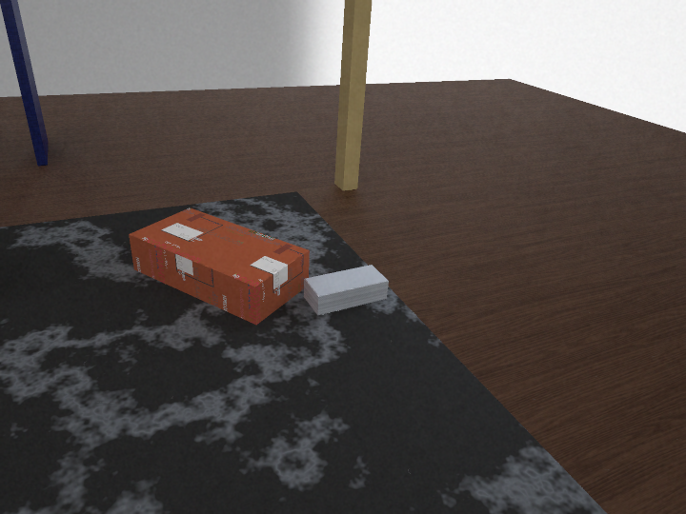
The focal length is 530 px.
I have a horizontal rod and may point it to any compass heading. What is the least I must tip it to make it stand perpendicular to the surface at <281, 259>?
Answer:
~90°.
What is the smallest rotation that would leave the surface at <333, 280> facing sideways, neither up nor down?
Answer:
~90°.
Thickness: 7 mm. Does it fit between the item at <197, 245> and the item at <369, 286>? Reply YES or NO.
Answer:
YES.
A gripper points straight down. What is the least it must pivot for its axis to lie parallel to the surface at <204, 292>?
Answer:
~0°.
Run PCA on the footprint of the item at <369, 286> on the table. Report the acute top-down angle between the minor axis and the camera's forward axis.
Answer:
~27°.
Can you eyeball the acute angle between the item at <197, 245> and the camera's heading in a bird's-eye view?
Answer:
~61°.
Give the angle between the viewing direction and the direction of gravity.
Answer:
~61°.
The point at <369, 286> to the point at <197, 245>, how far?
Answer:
~194 mm.
